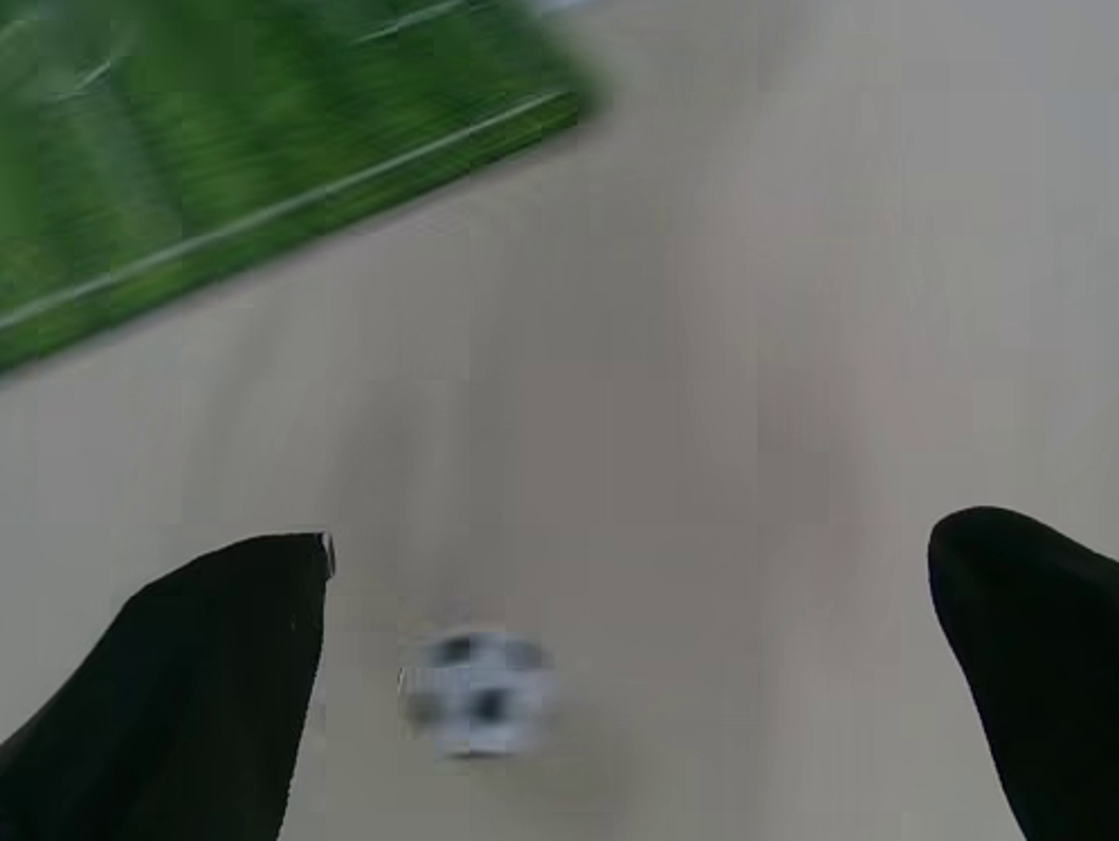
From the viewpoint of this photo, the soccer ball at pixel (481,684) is 6 in away.
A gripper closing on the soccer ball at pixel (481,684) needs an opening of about 1 in.
